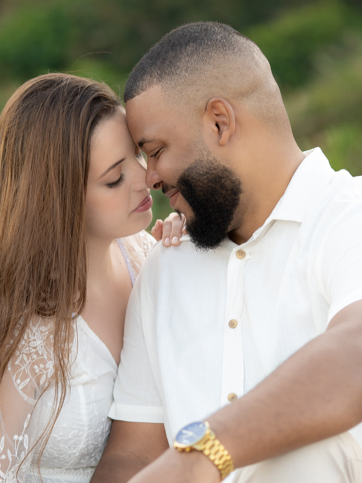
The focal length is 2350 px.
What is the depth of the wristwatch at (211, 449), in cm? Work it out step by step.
Edges: (178, 431), (233, 470)
Actual span ≈ 7.1 cm
Apparent span = √((233 - 178)² + (470 - 431)²) = 67 px
Distance from the camera = focal length · actual span / apparent span = 2350 · 7.1 / 67 = 249.0 cm
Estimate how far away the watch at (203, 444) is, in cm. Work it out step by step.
Edges: (178, 431), (233, 470)
Actual span ≈ 7.1 cm
Apparent span = √((233 - 178)² + (470 - 431)²) = 67 px
Distance from the camera = focal length · actual span / apparent span = 2350 · 7.1 / 67 = 249.0 cm
